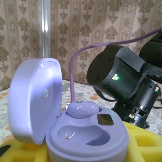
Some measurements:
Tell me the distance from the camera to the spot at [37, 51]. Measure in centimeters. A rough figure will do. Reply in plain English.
The camera is 81 centimetres from the spot at [37, 51].
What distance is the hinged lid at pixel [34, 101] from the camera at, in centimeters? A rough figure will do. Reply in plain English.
The camera is 7 centimetres from the hinged lid at pixel [34, 101].
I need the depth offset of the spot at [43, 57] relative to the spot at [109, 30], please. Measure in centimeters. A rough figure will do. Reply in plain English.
Around 17 centimetres deeper.
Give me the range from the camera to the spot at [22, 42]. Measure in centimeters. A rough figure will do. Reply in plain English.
Estimated at 69 centimetres.
